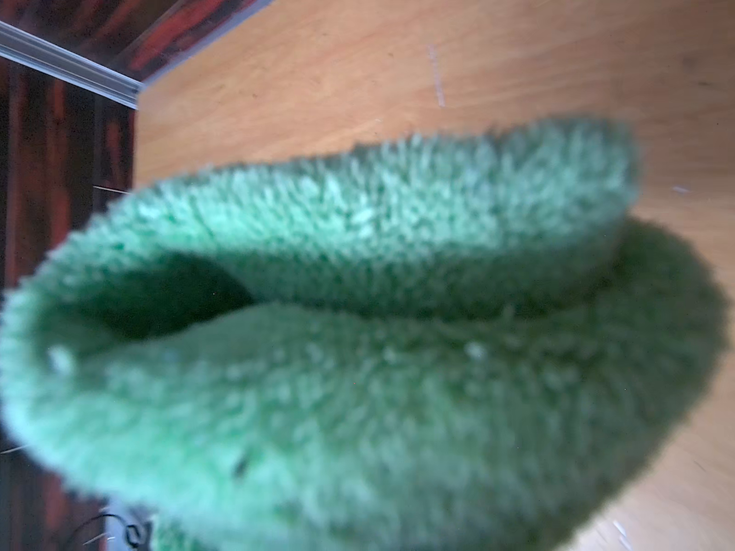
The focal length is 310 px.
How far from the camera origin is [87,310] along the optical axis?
60 mm

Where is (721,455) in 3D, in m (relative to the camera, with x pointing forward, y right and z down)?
(0.159, 0.181, 0.086)

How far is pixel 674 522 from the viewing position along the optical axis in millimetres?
169

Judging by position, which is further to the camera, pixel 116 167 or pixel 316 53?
pixel 116 167

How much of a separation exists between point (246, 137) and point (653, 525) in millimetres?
489

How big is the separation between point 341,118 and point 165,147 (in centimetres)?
40.3

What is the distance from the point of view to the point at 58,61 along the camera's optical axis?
1.778 feet

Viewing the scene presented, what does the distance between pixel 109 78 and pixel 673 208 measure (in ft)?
2.844

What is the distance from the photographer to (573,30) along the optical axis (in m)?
0.197

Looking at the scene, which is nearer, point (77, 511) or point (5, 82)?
point (5, 82)

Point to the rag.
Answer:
(349, 334)

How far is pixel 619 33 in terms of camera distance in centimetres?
18.4

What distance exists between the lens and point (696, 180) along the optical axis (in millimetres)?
165

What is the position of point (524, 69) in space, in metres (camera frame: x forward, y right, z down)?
(0.213, 0.108, -0.133)

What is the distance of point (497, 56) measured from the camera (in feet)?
0.732

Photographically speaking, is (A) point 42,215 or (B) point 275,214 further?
(A) point 42,215

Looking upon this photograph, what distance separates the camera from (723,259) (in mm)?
159

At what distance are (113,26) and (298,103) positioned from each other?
1.281 feet
